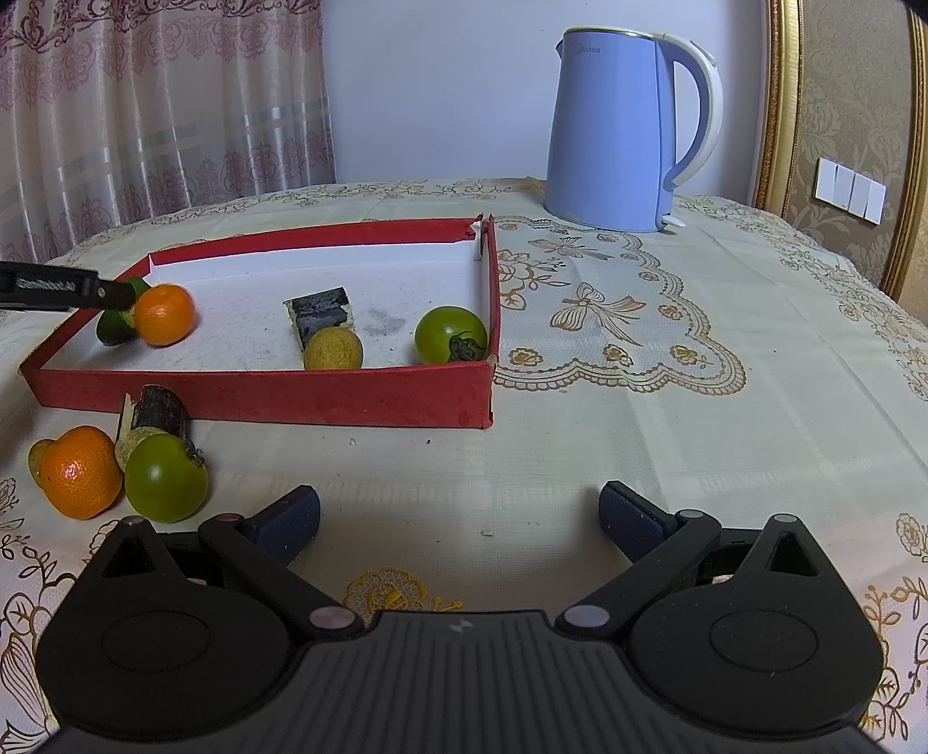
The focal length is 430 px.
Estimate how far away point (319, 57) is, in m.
1.00
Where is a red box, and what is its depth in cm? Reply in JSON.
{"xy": [289, 401], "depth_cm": 17.6}
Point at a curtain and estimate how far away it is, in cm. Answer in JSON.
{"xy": [145, 104], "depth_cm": 67.1}
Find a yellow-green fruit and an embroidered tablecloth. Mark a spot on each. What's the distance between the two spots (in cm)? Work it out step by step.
Yellow-green fruit: pixel (334, 349), depth ≈ 19.5 cm
Embroidered tablecloth: pixel (667, 406), depth ≈ 19.6 cm
Gap in the image plane ≈ 16.2 cm
Depth gap = 19.6 - 19.5 = 0.1 cm
Distance = √(gap in the image plane² + depth gap²) = √(16.2² + 0.1²) = 16.2 cm
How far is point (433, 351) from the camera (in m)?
0.20
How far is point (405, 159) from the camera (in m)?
1.14
